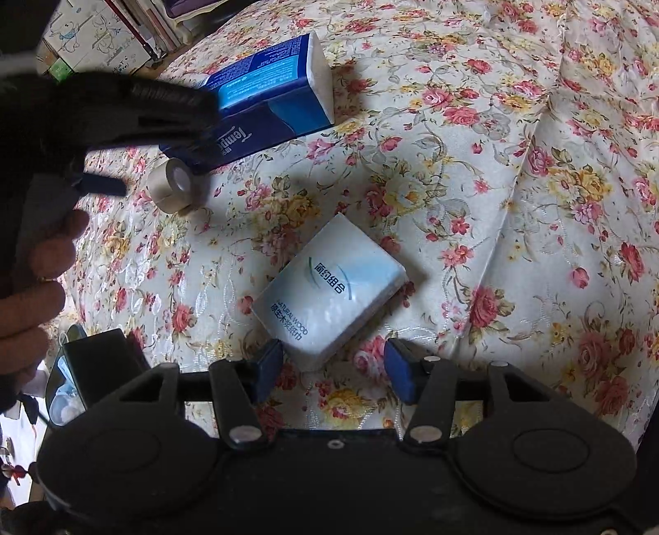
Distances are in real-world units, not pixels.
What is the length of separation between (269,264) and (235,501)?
17.1cm

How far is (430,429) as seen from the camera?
5.8 centimetres

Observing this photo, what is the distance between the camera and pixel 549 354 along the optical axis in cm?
13.0

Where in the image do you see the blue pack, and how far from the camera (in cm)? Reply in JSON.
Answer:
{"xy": [280, 86], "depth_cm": 19.2}

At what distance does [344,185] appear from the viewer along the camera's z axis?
0.668ft

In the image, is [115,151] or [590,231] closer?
[590,231]

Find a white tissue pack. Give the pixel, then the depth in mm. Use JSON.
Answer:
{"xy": [329, 288], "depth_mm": 134}

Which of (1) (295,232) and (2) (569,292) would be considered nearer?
(2) (569,292)

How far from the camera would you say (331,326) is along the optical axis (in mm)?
129

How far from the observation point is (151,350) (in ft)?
0.705

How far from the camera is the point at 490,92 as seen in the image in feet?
0.646

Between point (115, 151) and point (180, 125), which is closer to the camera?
point (180, 125)

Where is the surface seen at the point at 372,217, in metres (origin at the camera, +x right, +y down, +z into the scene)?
(0.021, -0.034, 0.187)

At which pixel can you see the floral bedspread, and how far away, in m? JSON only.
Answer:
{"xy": [494, 164], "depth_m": 0.172}

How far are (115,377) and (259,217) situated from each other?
171mm

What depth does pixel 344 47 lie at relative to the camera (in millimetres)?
278

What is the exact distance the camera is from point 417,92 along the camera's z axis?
0.714ft

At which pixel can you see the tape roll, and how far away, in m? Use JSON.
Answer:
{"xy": [175, 185], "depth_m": 0.230}

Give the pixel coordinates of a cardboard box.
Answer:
(95,37)

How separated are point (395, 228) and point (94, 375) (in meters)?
0.245

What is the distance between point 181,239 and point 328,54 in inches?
9.97

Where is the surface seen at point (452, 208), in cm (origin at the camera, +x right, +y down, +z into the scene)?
(6.8, -3.8, 17.2)
